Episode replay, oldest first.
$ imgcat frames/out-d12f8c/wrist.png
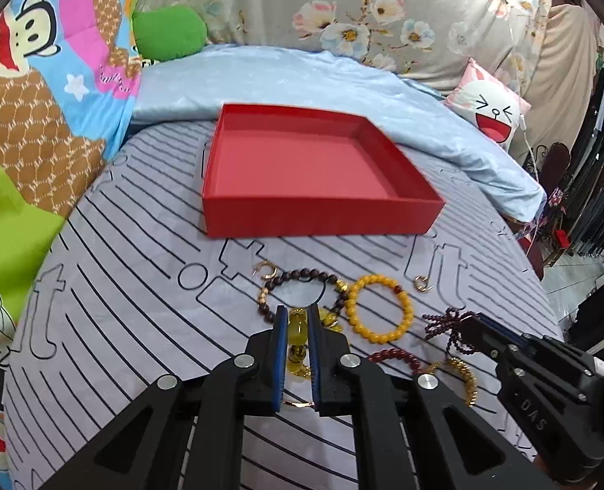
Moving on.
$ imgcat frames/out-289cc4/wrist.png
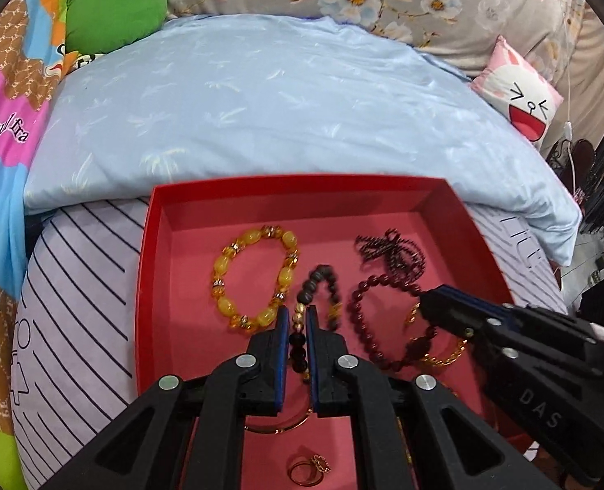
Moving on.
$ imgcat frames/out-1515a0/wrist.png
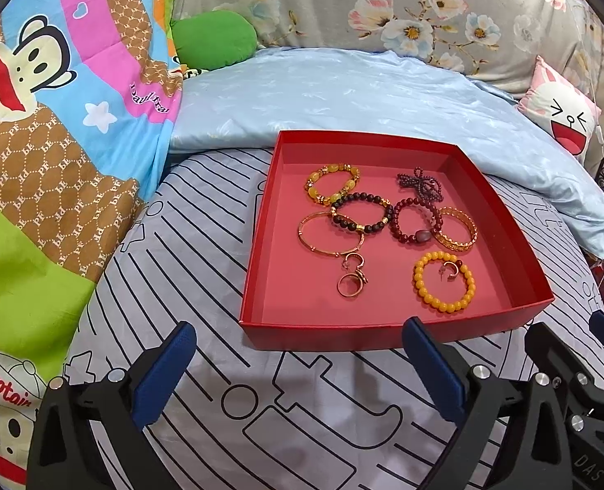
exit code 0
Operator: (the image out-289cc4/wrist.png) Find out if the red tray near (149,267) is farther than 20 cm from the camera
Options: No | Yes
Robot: No
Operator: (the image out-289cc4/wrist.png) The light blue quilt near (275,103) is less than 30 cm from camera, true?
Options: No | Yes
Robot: Yes
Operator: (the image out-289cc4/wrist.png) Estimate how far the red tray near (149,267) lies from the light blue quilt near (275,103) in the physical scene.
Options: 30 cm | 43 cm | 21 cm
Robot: 21 cm
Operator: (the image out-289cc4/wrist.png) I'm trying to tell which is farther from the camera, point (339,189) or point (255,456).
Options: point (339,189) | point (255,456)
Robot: point (339,189)
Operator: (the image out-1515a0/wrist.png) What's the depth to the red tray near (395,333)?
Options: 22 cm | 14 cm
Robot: 14 cm
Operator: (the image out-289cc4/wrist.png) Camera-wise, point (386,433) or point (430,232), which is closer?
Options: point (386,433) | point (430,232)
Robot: point (386,433)
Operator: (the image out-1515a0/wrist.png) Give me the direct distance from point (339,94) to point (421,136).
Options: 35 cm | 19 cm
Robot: 19 cm
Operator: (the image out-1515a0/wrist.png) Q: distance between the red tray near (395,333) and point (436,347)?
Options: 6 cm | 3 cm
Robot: 6 cm
